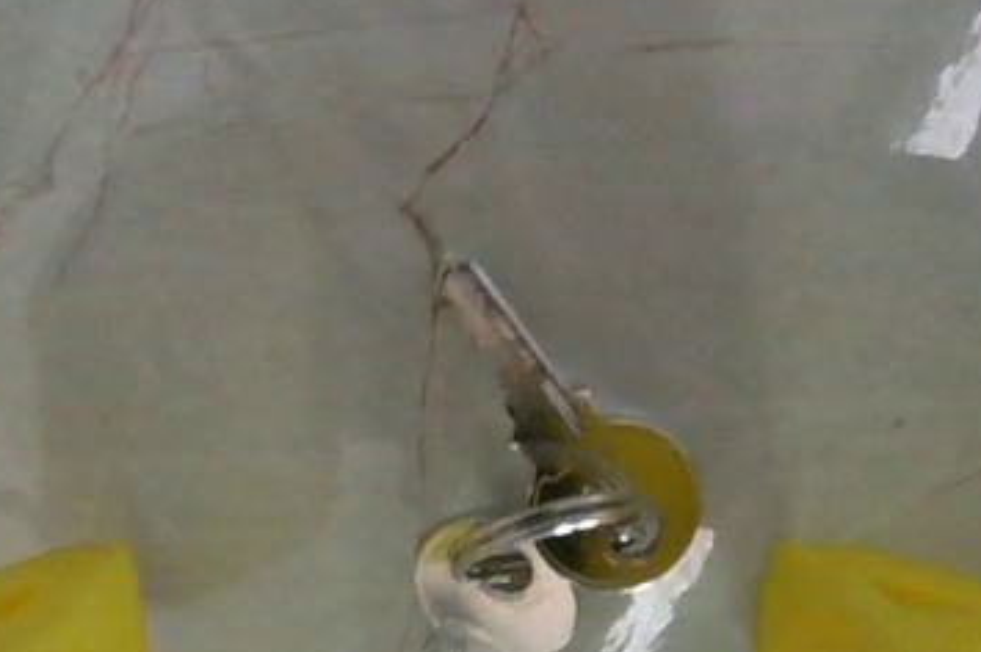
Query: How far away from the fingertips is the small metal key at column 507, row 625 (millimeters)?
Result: Approximately 5 millimeters.
